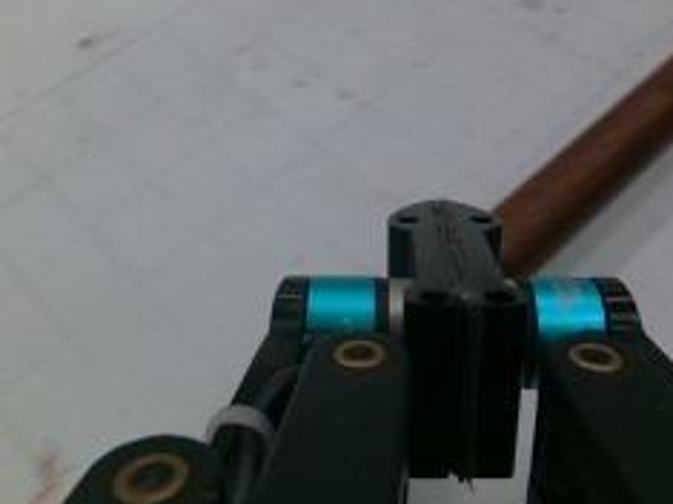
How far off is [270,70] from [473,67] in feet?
0.204

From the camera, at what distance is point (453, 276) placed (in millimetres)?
79

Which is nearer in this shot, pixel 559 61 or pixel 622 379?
pixel 622 379

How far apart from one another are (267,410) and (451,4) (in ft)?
0.560

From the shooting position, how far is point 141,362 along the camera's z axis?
0.143m

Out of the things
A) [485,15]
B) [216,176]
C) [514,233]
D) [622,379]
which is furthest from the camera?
[485,15]

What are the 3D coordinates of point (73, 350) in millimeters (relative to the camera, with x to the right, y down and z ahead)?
(-59, 22, 146)

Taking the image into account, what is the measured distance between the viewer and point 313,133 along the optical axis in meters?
0.175

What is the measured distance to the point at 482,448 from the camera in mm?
76

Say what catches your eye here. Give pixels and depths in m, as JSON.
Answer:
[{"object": "handle", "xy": [645, 127], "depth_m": 0.150}]

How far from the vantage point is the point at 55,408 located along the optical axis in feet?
0.458

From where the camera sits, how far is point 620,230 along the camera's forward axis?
0.149m

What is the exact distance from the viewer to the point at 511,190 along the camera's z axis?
0.158 m

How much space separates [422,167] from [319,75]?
0.155 feet

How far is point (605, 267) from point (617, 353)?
0.083m

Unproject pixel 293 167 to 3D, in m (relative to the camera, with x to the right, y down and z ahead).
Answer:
(-0.011, -0.023, 0.169)

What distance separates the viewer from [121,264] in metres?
0.158

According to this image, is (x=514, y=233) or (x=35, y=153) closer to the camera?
(x=514, y=233)
